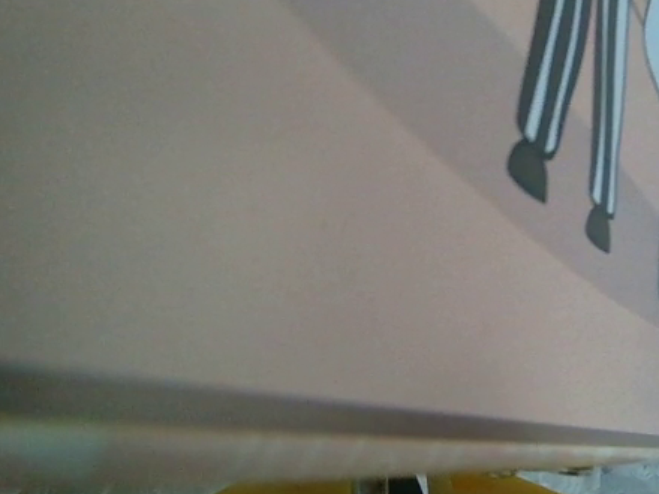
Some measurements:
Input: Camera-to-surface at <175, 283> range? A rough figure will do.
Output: 4 cm
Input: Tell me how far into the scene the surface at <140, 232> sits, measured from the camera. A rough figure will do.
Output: 4 cm
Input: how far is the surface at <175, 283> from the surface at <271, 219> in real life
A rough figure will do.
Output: 1 cm
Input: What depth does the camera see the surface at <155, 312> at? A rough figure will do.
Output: 4 cm
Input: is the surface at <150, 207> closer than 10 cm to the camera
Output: yes
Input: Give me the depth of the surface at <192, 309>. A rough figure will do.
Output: 4 cm
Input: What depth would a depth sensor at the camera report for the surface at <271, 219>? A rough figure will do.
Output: 5 cm
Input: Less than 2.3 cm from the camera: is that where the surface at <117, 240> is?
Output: no
